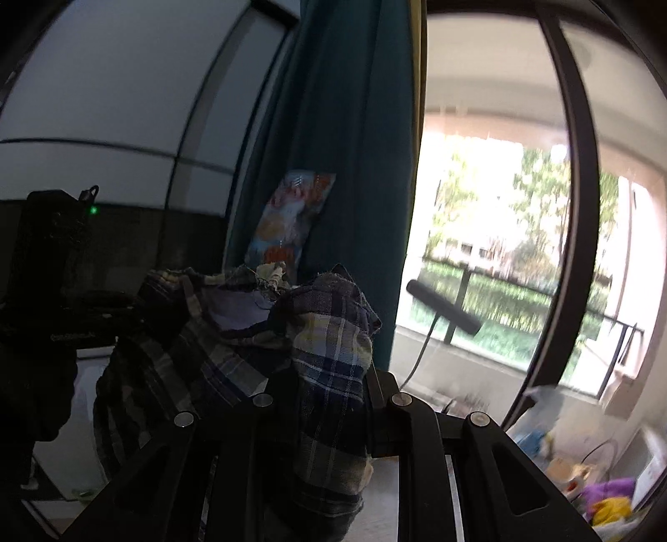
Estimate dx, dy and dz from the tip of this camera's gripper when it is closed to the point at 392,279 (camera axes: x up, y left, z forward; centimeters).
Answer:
(4.7, -11.7, 34.7)

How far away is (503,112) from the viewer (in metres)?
1.155

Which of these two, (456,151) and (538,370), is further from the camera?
(456,151)

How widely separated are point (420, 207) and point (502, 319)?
44.13 inches

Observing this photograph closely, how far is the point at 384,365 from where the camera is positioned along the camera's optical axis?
0.538 m

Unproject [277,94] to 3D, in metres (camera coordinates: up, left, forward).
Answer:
(0.548, 0.152, 0.573)

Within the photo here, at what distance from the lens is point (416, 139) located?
1.334 feet

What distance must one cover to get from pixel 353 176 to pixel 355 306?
1.842 ft

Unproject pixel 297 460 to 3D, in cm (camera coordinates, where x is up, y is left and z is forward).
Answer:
(-5.8, 1.1, 7.0)

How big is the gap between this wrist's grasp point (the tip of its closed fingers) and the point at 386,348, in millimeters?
424

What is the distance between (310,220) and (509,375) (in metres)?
1.817

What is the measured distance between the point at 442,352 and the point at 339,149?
5.725 ft

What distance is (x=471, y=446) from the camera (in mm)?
54

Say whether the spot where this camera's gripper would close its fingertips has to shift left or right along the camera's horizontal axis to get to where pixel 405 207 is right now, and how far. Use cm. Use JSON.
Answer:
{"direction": "right", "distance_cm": 13.4}

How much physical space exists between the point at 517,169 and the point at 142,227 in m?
2.184

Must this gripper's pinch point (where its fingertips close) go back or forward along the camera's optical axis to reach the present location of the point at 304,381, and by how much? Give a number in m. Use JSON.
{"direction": "back", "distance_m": 0.045}

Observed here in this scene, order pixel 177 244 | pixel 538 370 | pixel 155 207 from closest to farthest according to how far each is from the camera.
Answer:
pixel 538 370, pixel 155 207, pixel 177 244

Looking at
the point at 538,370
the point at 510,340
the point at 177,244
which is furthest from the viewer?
the point at 510,340

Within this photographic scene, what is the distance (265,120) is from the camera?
588mm

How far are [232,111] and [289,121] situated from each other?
0.176 metres

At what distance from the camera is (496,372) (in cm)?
155.1

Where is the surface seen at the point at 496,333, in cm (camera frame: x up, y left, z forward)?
(-37.8, -130.5, 168.3)

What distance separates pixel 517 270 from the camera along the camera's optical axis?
1560 millimetres

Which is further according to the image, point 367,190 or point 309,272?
point 309,272

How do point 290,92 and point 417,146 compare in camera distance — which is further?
point 290,92

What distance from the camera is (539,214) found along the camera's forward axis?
1369mm

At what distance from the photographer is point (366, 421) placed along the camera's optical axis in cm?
7.6
